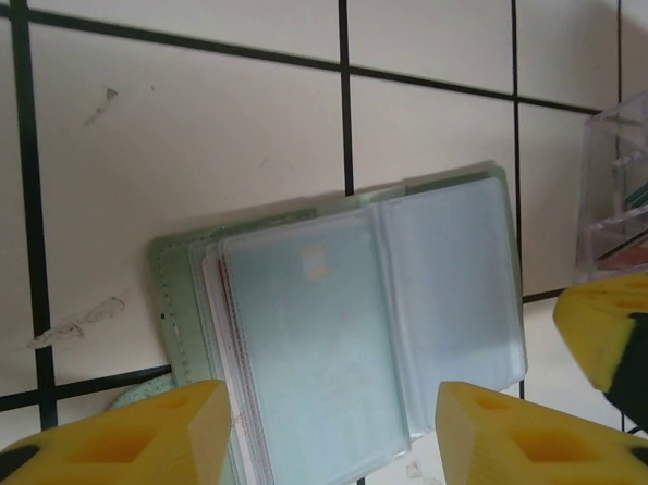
Q1. Estimate the distance between the camera and the card holder at (340, 319).
a) 11 cm
b) 16 cm
A1. b

Q2. I'd like to know the distance between the card holder at (340, 319) and the spot at (583, 316).
a) 19 cm
b) 10 cm
A2. b

Q3. Depth to the spot at (207, 149), please.
a) 13 cm
b) 7 cm
A3. a

Q4. which one is more distant the spot at (611, 185) or the spot at (583, 316)
a) the spot at (611, 185)
b) the spot at (583, 316)
A4. a

Q5. is the camera less than 28 cm away from the spot at (644, 349)
a) No
b) Yes
A5. b

Q6. i need the depth for the spot at (221, 214)
a) 14 cm
b) 40 cm
c) 24 cm
A6. a

Q7. Tell me the distance from the camera to the spot at (122, 262).
a) 8 cm
b) 4 cm
c) 6 cm
d) 12 cm
A7. d

